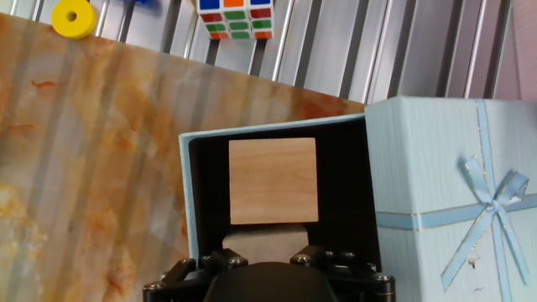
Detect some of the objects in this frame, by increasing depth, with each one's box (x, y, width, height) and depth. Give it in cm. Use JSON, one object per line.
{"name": "light blue box", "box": [366, 97, 171, 205], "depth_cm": 22.5}
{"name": "light blue box", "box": [179, 114, 186, 144], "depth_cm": 25.7}
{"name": "wooden block", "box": [229, 138, 89, 87], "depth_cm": 26.0}
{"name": "yellow cylinder", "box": [51, 0, 45, 39], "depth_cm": 32.7}

